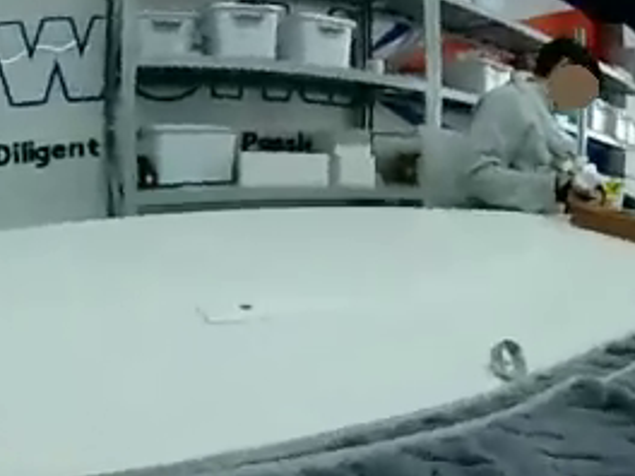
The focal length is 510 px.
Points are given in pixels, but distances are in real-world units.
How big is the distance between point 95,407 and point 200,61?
1.934 m

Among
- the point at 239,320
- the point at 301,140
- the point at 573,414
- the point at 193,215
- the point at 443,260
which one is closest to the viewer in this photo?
the point at 573,414

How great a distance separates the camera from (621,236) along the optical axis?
1.061 metres

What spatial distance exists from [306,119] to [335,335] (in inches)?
104.26

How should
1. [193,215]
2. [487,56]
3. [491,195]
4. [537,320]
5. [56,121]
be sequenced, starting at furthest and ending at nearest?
[487,56], [56,121], [491,195], [193,215], [537,320]

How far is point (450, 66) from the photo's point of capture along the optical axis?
2993mm

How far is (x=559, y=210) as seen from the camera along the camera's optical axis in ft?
4.523

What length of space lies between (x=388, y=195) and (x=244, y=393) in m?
2.415

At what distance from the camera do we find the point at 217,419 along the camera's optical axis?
0.197 metres

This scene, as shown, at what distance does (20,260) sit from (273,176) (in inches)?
73.74

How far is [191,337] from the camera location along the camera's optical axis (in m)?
0.289

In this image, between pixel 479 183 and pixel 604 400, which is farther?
pixel 479 183

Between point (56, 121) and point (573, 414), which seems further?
point (56, 121)

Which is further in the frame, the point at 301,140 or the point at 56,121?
the point at 301,140

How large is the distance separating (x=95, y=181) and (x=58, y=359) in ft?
7.454

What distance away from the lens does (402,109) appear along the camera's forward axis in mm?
3123

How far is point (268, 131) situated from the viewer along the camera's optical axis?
2.738 meters

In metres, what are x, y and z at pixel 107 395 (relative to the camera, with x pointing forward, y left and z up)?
(0.211, 0.096, -0.070)

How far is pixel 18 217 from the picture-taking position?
6.966ft

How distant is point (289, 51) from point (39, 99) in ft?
3.845

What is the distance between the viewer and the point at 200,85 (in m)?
2.511

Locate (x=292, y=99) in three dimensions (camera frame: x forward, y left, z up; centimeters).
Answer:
(279.0, 12.0, 77.7)

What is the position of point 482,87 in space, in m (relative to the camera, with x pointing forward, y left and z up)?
(2.865, -0.993, 0.922)
